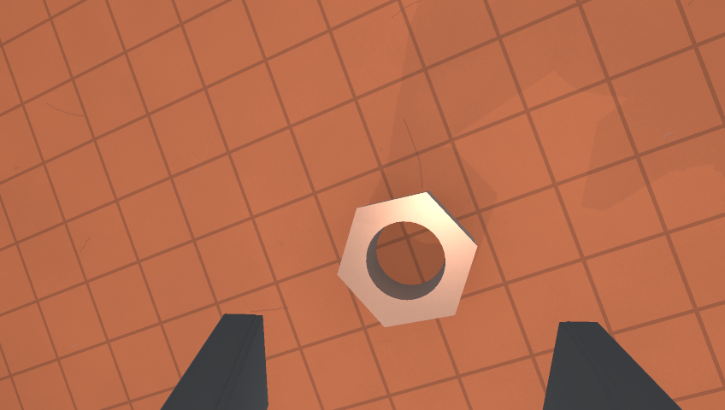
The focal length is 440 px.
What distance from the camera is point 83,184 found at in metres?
0.181

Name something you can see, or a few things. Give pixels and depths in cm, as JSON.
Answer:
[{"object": "nut", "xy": [395, 294], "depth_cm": 14.3}]

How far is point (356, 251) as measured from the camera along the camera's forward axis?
14.0 cm

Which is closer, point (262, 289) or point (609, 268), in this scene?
point (609, 268)

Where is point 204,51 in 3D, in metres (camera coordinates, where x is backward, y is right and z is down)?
(-0.168, -0.060, -0.058)

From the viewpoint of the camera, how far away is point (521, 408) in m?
0.153

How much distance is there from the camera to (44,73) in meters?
0.182

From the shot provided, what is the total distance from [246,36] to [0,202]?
129 millimetres

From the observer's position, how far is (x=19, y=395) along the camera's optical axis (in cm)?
19.3

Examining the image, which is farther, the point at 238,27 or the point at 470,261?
the point at 238,27

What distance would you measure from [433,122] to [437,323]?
7.0 cm

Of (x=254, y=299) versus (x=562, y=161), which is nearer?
(x=562, y=161)

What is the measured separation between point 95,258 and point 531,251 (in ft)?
0.555

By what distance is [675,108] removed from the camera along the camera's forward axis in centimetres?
13.9

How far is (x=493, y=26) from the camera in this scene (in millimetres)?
148

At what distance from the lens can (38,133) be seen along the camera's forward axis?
7.23 inches

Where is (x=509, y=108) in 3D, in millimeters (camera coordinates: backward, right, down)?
(-148, 49, -32)

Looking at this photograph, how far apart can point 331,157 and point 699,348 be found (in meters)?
0.136
